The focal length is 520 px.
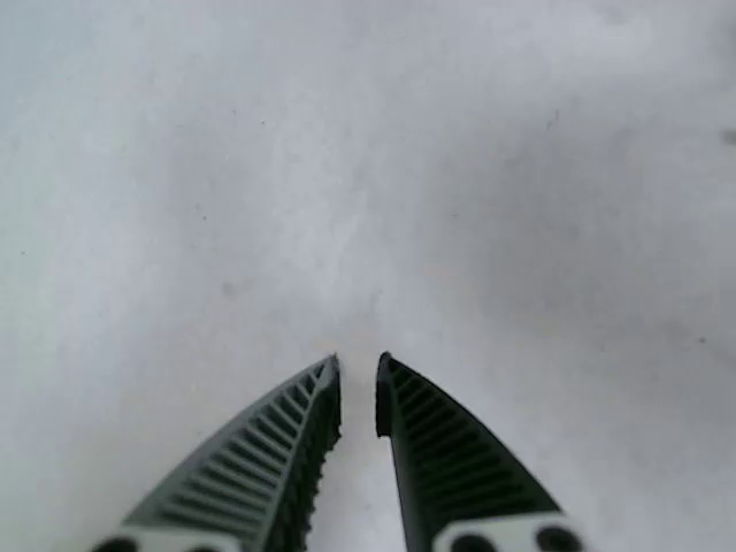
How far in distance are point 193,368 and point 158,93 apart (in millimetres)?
108

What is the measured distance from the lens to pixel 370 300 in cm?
16.4

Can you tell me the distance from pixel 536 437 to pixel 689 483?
0.038 meters

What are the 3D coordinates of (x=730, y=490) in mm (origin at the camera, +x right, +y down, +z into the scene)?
(92, 54, 130)

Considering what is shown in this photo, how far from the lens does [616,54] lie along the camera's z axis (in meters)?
0.162

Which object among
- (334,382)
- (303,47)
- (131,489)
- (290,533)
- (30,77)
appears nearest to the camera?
(290,533)

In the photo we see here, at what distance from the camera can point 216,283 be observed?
0.584 feet

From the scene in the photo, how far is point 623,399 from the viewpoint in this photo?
14.1 cm

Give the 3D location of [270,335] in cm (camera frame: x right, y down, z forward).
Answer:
(-3.1, 2.0, 16.9)

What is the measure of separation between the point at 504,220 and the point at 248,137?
0.095 meters

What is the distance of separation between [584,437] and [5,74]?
268mm

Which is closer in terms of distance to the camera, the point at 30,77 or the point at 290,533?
the point at 290,533

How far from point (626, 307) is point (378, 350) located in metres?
0.072

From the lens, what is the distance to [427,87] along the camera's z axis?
176 mm

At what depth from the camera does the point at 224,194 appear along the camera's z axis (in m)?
0.185

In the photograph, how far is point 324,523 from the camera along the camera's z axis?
152 millimetres

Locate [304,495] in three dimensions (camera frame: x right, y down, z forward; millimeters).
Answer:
(-12, 40, 96)

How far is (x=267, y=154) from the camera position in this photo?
185 millimetres

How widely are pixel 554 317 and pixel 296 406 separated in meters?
0.081

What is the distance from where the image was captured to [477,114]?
0.169 meters

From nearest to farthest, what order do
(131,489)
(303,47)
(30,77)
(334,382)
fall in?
(334,382) → (131,489) → (303,47) → (30,77)

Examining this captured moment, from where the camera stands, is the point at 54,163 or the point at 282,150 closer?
the point at 282,150
